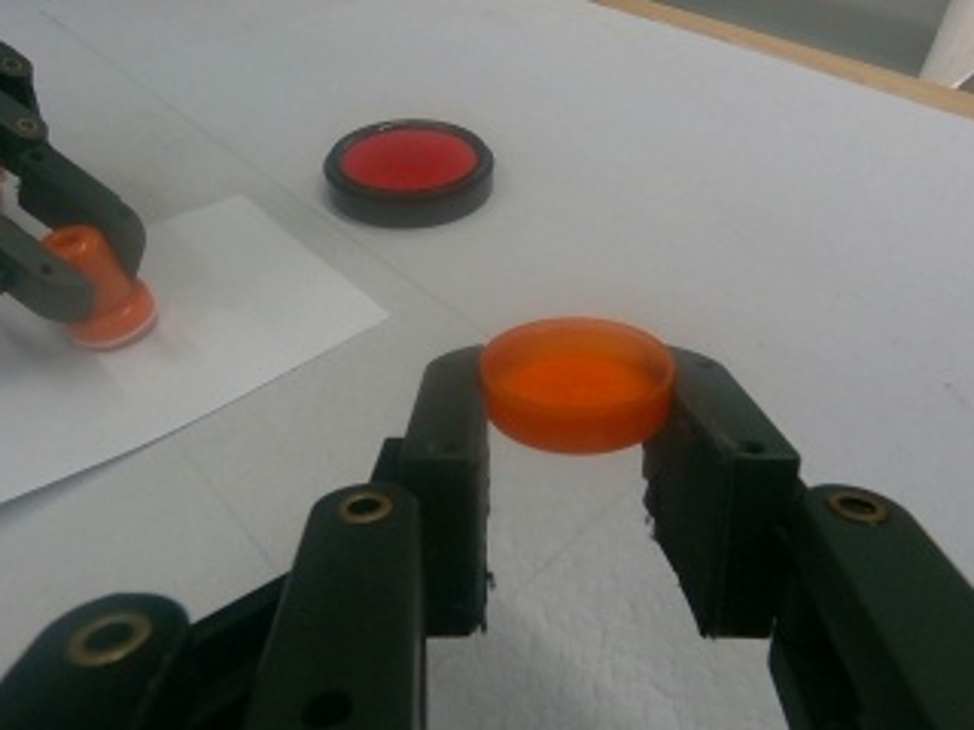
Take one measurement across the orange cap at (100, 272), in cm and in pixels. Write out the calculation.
Actual span ~ 3.7 cm
Edges: (88, 225), (119, 346)
Apparent span = sqrt((119 - 88)**2 + (346 - 225)**2) = 125 px
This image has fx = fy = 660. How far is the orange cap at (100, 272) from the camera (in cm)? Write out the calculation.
Depth = focal length * actual span / apparent span = 660 * 3.7 / 125 = 19.5 cm
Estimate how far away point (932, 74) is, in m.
1.396
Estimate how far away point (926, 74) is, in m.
1.382
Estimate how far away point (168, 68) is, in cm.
36.1
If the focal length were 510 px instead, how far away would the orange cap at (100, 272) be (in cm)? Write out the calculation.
Depth = focal length * actual span / apparent span = 510 * 3.7 / 125 = 15.1 cm
